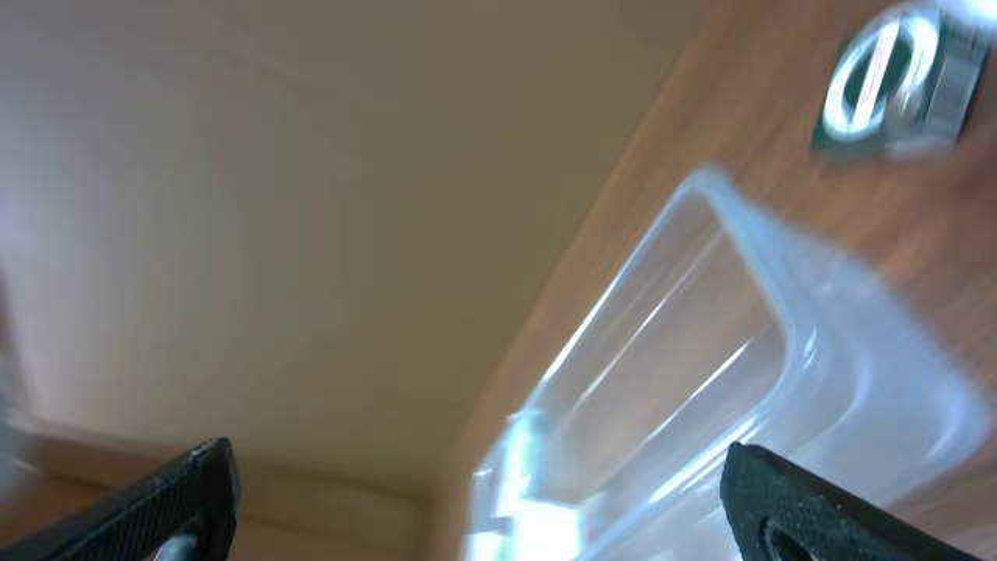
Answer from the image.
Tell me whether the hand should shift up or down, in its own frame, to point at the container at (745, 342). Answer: Down
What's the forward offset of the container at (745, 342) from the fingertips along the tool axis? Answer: 20.0 centimeters
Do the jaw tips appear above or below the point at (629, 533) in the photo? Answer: Above
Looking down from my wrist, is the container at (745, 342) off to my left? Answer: No
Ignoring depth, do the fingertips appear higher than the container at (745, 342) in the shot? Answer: No
